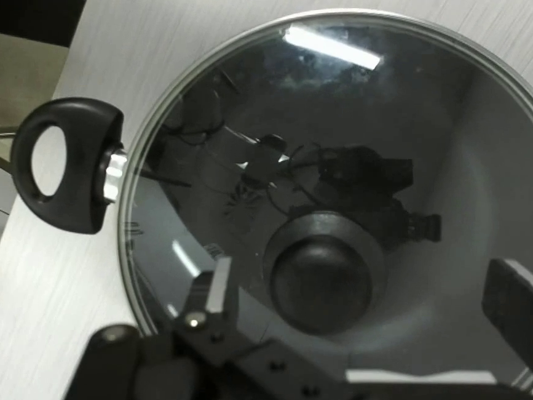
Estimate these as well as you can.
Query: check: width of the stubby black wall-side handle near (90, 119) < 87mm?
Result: yes
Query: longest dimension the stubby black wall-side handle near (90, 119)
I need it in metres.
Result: 0.079m or so.
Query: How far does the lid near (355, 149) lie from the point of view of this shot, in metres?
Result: I'd say 0.239m.
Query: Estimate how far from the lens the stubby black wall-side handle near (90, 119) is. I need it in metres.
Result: The camera is 0.257m from the stubby black wall-side handle near (90, 119).
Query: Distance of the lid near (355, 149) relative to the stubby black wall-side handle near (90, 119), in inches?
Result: Just about 5.9in.
